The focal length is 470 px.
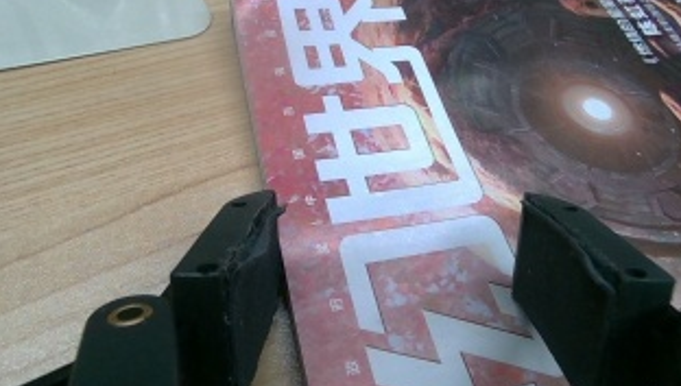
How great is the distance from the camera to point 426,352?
84 millimetres

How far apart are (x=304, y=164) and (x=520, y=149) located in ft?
0.175

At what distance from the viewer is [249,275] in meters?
0.074

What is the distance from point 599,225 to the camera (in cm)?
7.7

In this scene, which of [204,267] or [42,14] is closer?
[204,267]

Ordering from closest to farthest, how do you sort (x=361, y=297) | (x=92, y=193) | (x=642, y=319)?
1. (x=642, y=319)
2. (x=361, y=297)
3. (x=92, y=193)

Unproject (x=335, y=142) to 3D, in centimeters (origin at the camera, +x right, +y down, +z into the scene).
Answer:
(-0.1, -1.2, 11.0)

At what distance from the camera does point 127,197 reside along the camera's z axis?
0.115 m

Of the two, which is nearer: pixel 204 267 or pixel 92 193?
pixel 204 267

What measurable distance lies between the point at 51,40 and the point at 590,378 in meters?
0.160

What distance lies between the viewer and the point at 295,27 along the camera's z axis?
0.453ft

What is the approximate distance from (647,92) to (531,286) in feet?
0.305

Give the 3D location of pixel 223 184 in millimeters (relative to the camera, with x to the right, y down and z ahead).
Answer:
(-29, -2, 120)

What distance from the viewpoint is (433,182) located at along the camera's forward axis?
0.346 feet

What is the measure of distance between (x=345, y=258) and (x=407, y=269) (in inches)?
0.49

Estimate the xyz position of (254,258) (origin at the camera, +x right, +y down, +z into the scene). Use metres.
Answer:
(-0.014, 0.010, 0.075)

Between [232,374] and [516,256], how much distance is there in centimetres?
5.8

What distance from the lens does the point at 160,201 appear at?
11.5 centimetres

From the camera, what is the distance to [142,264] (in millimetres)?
105

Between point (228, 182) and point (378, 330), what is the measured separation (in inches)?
2.23

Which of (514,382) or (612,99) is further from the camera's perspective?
(612,99)

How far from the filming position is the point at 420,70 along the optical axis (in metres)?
0.133

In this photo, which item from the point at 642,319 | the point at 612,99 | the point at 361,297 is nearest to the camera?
the point at 642,319
